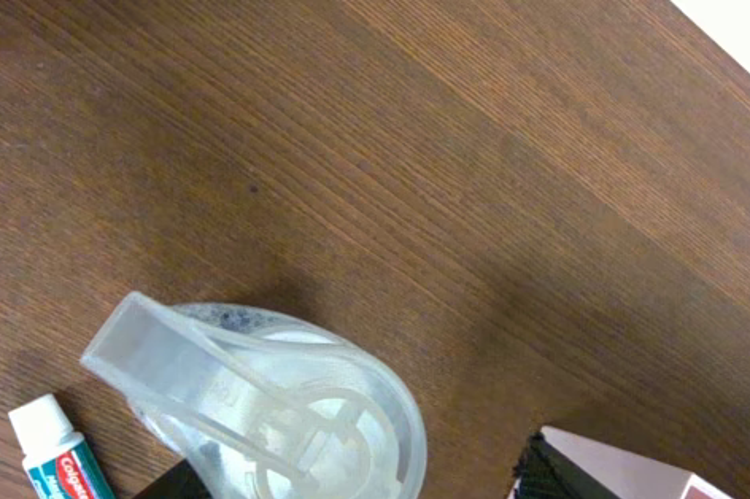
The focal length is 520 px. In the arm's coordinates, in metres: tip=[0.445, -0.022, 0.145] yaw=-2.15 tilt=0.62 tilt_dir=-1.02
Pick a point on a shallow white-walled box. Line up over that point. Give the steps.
Shallow white-walled box: at (664, 491)
Going straight down, the gripper lands at: (279, 388)
Gap right in the image ~ 0.134 m
Gap up in the image ~ -0.033 m
Image right, in the arm's axes = (cos(yaw), sin(yaw)) = (cos(-2.15), sin(-2.15)) = (-0.547, -0.837)
Image up, in the arm's axes = (-sin(yaw), cos(yaw)) = (0.837, -0.547)
Move = gap right * image right + gap up * image up = 0.134 * (-0.547, -0.837) + (-0.033) * (0.837, -0.547) = (-0.101, -0.094) m
Goal = tip + move = (0.445, -0.022) + (-0.101, -0.094) = (0.344, -0.116) m
Distance to move = sqrt((-0.101)**2 + (-0.094)**2) = 0.138 m
Lined up to begin with (within 0.02 m)? 0.138 >= 0.02, so no
